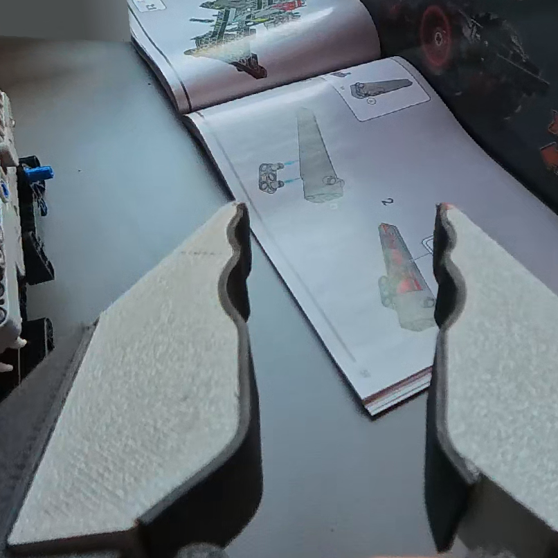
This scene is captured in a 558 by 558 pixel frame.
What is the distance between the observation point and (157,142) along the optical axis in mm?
294

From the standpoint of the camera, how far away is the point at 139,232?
25.3 centimetres

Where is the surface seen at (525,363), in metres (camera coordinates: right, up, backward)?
(0.038, -0.013, -0.082)

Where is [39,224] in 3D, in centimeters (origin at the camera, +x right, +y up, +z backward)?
(-10.3, 2.4, -25.9)

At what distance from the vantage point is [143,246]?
24.7 centimetres

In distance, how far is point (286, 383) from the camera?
20.0cm

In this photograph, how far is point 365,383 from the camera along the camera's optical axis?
195mm

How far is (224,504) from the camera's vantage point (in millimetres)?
73

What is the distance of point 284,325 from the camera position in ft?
0.710

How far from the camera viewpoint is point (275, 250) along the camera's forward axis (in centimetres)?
23.8

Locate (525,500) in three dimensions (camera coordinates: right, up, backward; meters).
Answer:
(0.030, -0.026, -0.064)

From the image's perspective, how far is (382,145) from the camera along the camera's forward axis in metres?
0.274
